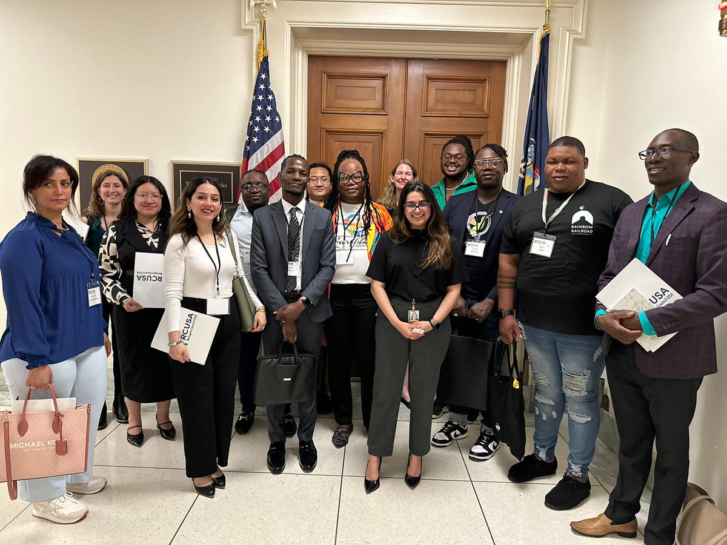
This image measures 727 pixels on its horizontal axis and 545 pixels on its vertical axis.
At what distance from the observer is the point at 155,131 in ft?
12.2

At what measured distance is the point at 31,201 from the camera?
204cm

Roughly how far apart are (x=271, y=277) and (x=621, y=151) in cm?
261

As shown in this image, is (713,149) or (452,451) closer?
(713,149)

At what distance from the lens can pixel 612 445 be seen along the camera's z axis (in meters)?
2.96

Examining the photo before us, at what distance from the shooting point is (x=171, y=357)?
223cm

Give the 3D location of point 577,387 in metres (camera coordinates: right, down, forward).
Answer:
(1.11, 0.60, 2.34)

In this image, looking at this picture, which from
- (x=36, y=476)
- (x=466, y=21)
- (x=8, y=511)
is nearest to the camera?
(x=36, y=476)

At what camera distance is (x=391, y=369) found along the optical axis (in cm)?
244

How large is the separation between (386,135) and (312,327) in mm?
2142

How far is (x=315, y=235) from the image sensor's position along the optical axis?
2682 mm

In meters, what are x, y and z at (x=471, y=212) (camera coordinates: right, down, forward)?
(0.69, -0.38, 2.88)

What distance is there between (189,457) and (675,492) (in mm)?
2303

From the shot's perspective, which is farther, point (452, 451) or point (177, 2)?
point (177, 2)

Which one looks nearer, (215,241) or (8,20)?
(215,241)

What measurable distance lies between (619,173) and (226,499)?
3299 mm

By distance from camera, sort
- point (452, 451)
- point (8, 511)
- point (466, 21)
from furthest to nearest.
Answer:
point (466, 21) → point (452, 451) → point (8, 511)

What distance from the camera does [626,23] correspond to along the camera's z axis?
10.6ft

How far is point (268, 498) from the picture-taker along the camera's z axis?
242 centimetres

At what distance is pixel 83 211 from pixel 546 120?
3.87 m

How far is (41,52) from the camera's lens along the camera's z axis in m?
3.64

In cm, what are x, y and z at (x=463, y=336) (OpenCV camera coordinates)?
(60, 39, 269)

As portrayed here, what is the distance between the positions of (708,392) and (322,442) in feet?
7.21
